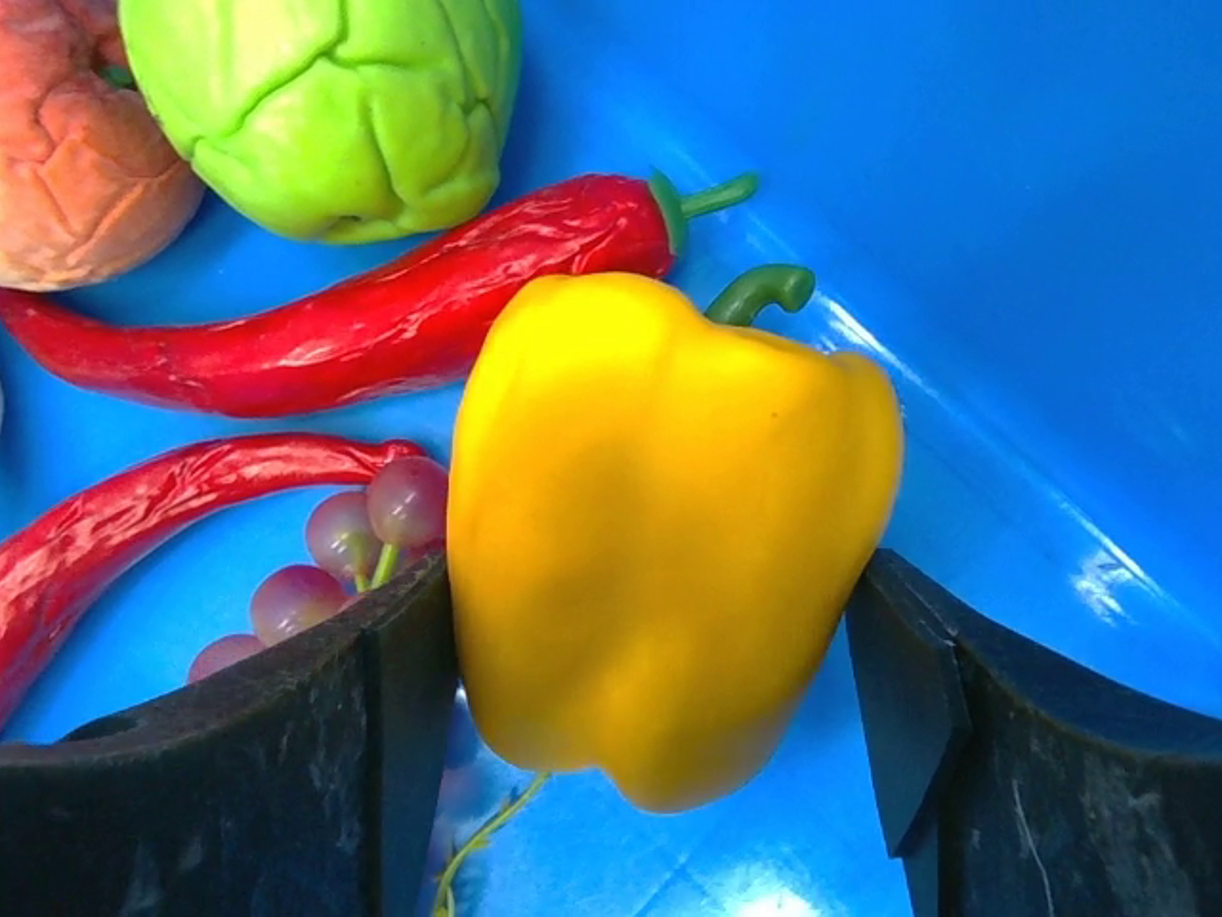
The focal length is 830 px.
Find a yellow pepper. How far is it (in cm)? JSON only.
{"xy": [678, 447], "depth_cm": 10.2}
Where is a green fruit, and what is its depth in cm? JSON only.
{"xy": [331, 104], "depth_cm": 13.0}
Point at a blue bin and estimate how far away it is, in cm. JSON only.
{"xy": [1201, 530], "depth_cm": 15.8}
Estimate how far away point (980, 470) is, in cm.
18.1
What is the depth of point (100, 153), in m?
0.149
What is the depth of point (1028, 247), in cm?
12.8
